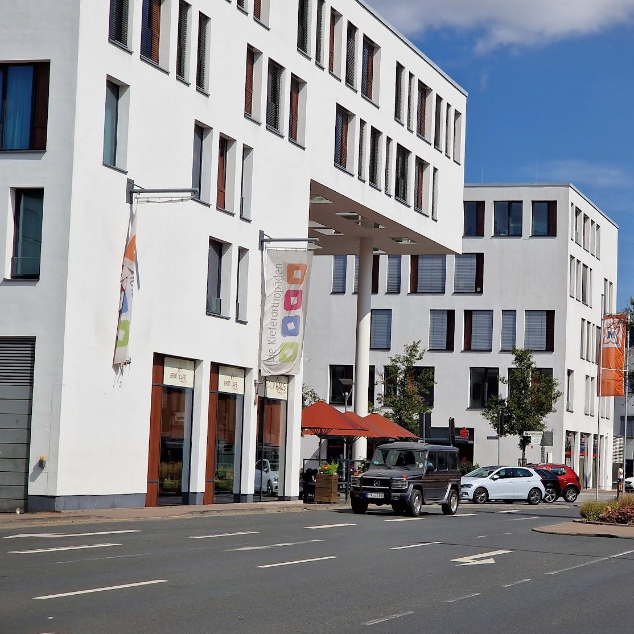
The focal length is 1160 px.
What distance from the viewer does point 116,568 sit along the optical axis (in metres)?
14.7

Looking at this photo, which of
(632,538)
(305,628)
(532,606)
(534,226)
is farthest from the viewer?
(534,226)

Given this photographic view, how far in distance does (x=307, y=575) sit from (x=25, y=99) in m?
16.2

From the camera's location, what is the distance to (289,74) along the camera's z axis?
37.4m

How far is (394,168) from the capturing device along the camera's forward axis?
44918 mm

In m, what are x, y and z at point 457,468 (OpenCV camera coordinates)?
(4.06, 4.37, 33.35)

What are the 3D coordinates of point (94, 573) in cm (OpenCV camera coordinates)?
(-269, 309, 1398)

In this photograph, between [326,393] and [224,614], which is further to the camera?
[326,393]

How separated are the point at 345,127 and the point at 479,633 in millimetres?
32854

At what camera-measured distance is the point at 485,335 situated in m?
75.6

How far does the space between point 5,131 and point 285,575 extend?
1600 centimetres

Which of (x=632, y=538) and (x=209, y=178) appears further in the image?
(x=209, y=178)

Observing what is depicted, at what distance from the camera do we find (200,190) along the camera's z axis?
32.5m

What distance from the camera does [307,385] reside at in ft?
257

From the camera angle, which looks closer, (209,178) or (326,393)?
(209,178)

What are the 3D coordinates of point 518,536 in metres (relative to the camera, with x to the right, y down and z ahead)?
(4.32, 4.71, 24.87)

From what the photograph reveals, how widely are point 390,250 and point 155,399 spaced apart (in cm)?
2336

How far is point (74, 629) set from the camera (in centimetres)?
967

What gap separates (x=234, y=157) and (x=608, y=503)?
47.2ft

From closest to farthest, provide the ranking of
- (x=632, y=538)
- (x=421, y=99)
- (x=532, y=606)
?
(x=532, y=606), (x=632, y=538), (x=421, y=99)

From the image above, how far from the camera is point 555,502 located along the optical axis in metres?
49.8

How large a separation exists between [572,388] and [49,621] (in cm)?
6967

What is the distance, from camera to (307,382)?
7833cm
